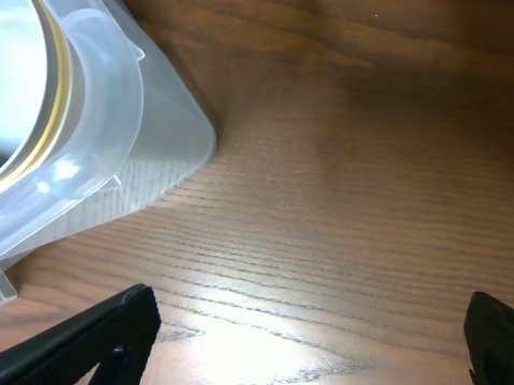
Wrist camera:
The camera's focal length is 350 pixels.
1. The container at 115,97 within 10 centimetres of the fingers' ends? Answer yes or no.
yes
